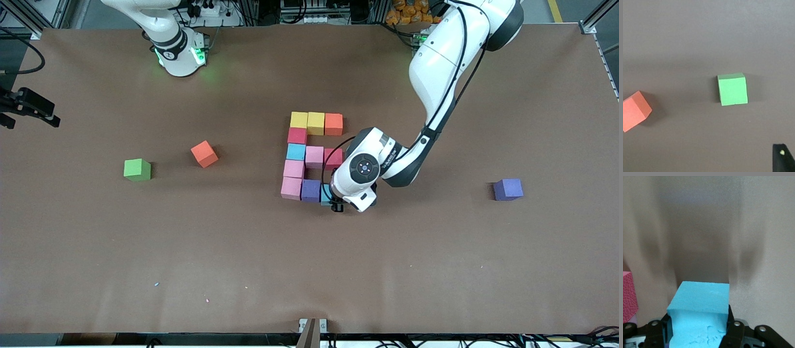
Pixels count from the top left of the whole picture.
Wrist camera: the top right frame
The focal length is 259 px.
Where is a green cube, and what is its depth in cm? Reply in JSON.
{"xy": [732, 89], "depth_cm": 56.5}
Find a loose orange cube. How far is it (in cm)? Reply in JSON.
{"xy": [630, 110], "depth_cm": 57.9}
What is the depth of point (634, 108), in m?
0.578
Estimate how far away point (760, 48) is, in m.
0.614
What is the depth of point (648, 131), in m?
0.640
